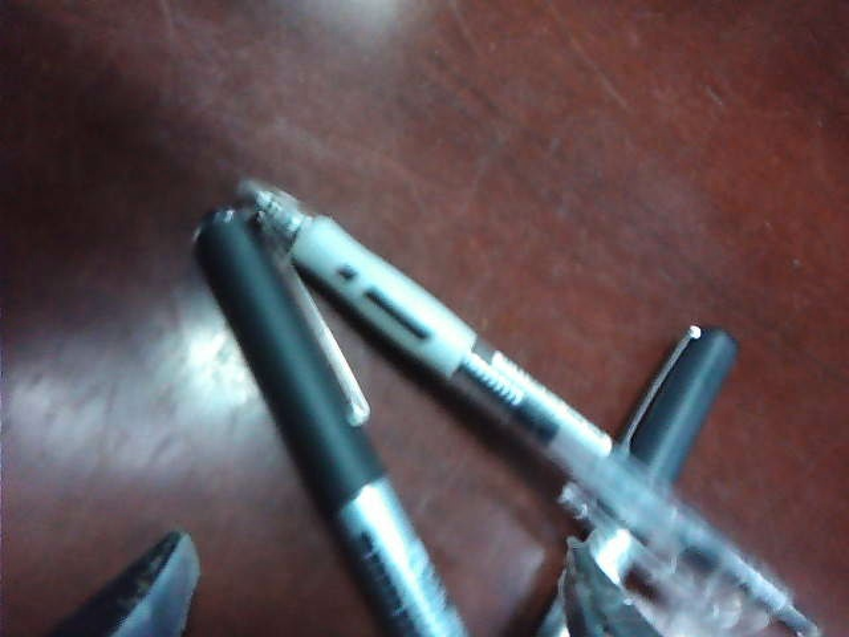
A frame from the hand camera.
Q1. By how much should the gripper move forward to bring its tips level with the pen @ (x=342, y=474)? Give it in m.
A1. ~0.011 m

